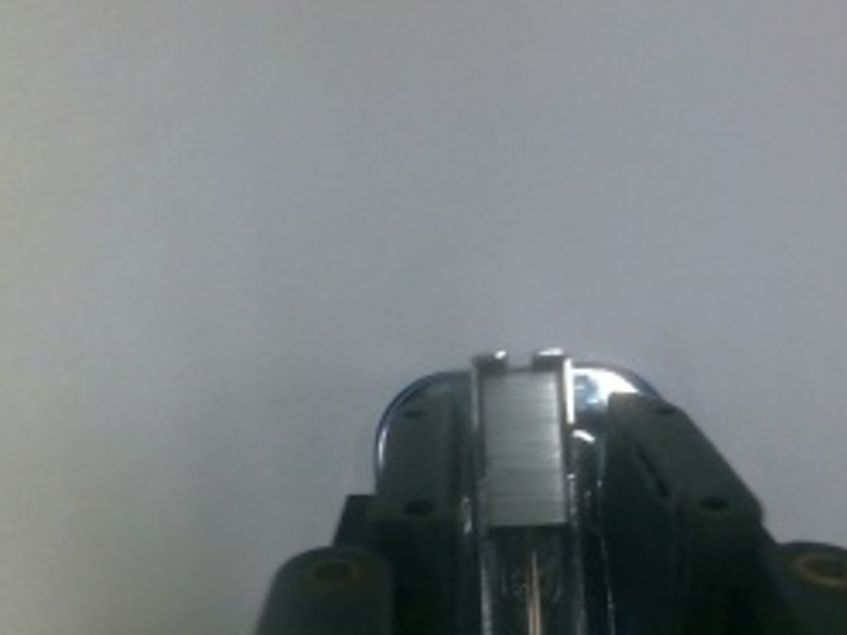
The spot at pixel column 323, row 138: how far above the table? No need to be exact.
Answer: Its height is 0 in.
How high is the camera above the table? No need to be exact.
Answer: It's 6 in up.
